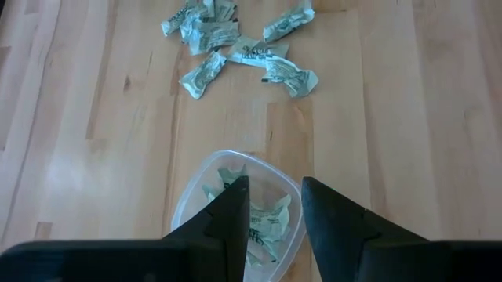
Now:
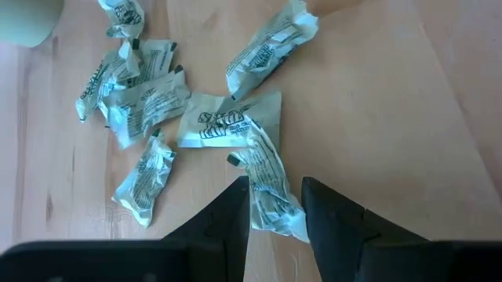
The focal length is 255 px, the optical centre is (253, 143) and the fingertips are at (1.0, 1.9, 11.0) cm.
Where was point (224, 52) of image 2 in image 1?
[264, 17]
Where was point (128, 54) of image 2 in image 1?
[210, 3]
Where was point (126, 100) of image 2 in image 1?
[202, 28]
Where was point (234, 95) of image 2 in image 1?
[266, 39]
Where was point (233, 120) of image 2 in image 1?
[262, 51]
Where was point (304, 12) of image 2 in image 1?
[310, 8]
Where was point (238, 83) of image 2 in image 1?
[269, 34]
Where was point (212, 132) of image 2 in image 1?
[249, 55]
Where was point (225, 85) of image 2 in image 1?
[261, 34]
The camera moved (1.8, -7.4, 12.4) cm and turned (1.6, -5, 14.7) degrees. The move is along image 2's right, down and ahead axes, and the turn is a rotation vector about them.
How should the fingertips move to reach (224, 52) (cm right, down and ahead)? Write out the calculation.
In image 1: (264, 17)
Lens distortion: small
With the camera's turn undone = (264, 17) rotated by (-1.6, 5, -14.7) degrees = (255, 24)
Shift in x = 255 - 224 = 31 px
Pixels from centre = 255 - 253 = 2 px
Depth = (focal length * move right - pixels from centre * move ahead) / shift = (255 * 1.8 - 2 * 12.4) / 31 = (459 - 24.8) / 31 = 434.2 / 31 = 14.0 cm
Right of the camera = (x - centre x) * depth / focal length = (224 - 253) * 14.0 / 255 = -1.6 cm
Down from the camera = (y - centre y) * depth / focal length = (52 - 143) * 14.0 / 255 = -5.0 cm
From the fingertips = (right, down, depth) - fingertips = (-1.6, -5.0, 14.0) - (1.0, 1.9, 11.0) = (-2.6, -6.9, 3.0) cm
If I closed now, would that point be between the fingertips? no
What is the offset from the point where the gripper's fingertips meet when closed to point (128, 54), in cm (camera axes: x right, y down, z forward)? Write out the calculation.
In image 1: (210, 3)
Lens distortion: small
With the camera's turn undone = (210, 3) rotated by (-1.6, 5, -14.7) degrees = (201, 26)
Shift in x = 201 - 128 = 73 px
Pixels from centre = 201 - 253 = -52 px
Depth = (focal length * move right - pixels from centre * move ahead) / shift = (255 * 1.8 - (-52) * 12.4) / 73 = (459 - (-644.8)) / 73 = 1103.8 / 73 = 15.1 cm
Right of the camera = (x - centre x) * depth / focal length = (128 - 253) * 15.1 / 255 = -7.4 cm
Down from the camera = (y - centre y) * depth / focal length = (54 - 143) * 15.1 / 255 = -5.3 cm
From the fingertips = (right, down, depth) - fingertips = (-7.4, -5.3, 15.1) - (1.0, 1.9, 11.0) = (-8.4, -7.2, 4.1) cm
If I closed now, would that point be between the fingertips? no
